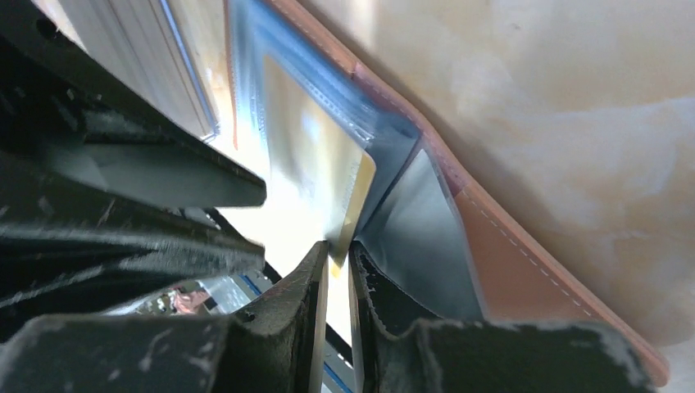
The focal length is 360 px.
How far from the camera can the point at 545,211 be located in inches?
3.18

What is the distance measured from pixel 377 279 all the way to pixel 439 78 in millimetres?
56

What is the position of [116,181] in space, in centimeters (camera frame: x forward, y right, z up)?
(11.8, -7.8, 0.6)

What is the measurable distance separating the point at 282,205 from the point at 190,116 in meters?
0.075

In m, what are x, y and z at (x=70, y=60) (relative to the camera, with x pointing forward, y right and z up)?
(0.095, -0.075, 0.037)

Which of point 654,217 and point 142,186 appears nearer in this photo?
point 654,217

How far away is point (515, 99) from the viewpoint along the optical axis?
7.2 centimetres

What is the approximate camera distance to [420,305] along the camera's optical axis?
8.3cm

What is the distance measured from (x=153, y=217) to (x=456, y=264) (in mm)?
84

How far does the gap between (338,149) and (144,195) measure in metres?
0.074

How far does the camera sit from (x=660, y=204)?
0.207 ft

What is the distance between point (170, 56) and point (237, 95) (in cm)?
5.6

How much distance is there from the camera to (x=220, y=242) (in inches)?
4.37

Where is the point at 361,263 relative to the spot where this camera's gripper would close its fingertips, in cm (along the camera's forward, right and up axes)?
(-3.4, 0.9, 0.0)

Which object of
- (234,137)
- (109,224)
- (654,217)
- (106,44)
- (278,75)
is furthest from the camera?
(234,137)

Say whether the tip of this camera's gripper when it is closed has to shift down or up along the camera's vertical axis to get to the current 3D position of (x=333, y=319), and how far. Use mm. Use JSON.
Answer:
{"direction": "down", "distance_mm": 65}

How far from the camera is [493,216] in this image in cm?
8.7

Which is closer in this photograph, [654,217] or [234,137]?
[654,217]

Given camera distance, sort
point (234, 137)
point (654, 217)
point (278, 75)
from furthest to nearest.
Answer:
point (234, 137), point (278, 75), point (654, 217)

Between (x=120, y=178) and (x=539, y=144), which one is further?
(x=120, y=178)

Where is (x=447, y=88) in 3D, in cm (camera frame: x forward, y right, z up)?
(8.2, 2.3, 2.6)

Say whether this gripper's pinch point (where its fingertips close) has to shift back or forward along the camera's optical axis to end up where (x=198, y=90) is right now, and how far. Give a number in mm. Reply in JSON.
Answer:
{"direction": "forward", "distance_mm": 45}

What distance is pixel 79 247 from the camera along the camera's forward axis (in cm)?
9.3

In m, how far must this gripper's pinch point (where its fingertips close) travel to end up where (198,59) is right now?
0.119

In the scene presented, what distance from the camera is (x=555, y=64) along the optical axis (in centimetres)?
6.3

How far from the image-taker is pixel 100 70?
10.2cm

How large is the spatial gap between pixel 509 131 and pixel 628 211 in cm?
2.7
